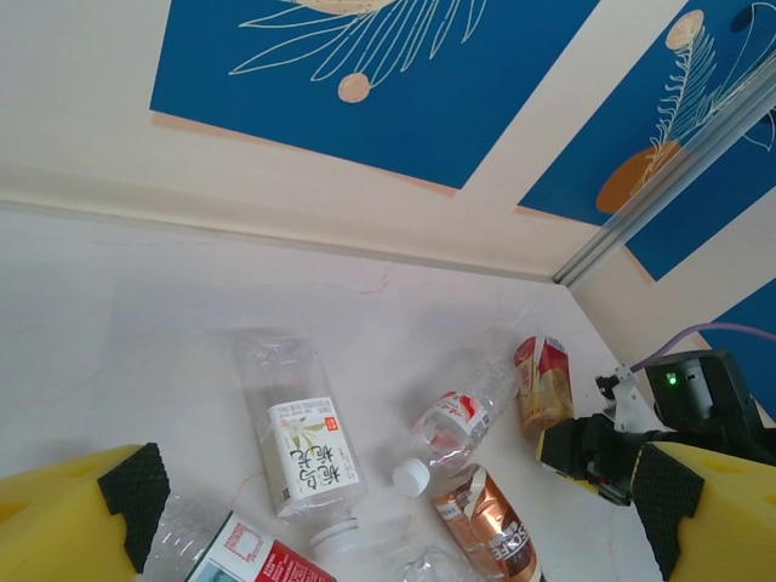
(1) A sideways reach starts at the white-label bottle at x=303, y=449 and ends at the red-and-white-label bottle at x=455, y=418. Which image direction is that, right or left?
Solution: Right.
(2) Which of the two gets the larger horizontal pixel coordinate, the white-label bottle at x=303, y=449 or the brown-label bottle at x=485, y=521?
Solution: The brown-label bottle.
